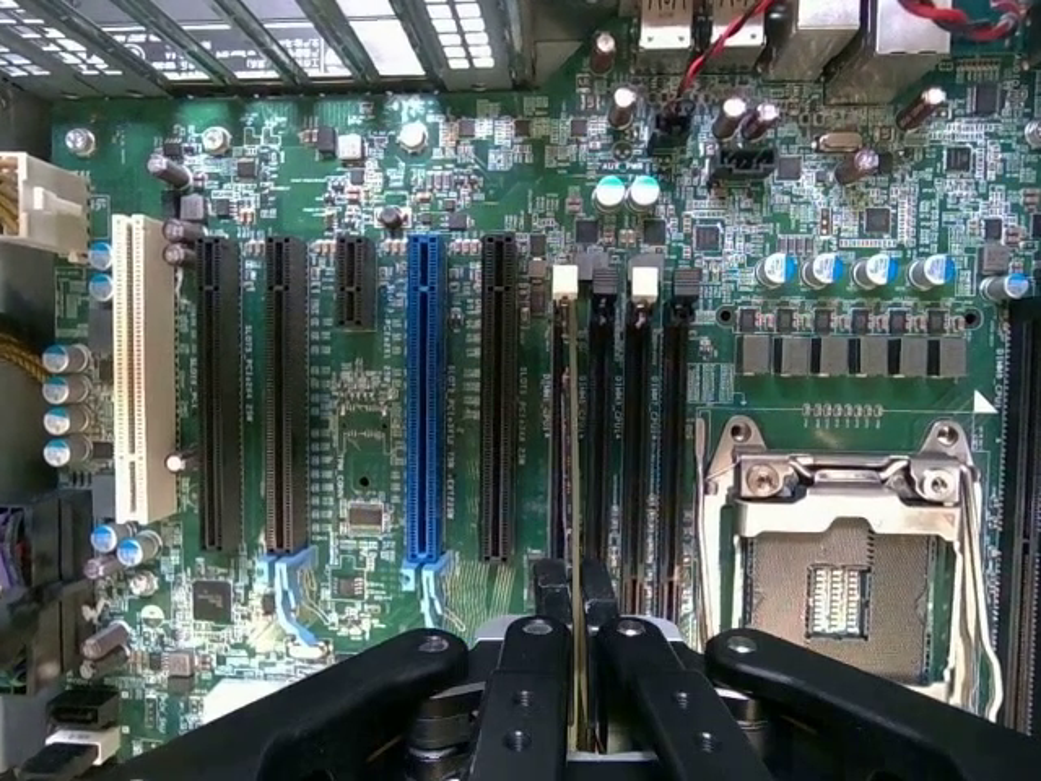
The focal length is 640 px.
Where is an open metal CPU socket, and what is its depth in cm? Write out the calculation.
Location: (838, 571)
Edges: (703, 558), (981, 565)
Size in pixels = √((981 - 703)² + (565 - 558)²) = 278 px
Real size ≈ 7.4 cm
Depth = focal length · real size / size in pixels = 640 · 7.4 / 278 = 17.0 cm
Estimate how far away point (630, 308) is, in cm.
17.3
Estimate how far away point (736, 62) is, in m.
0.17
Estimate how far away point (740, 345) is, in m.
0.17
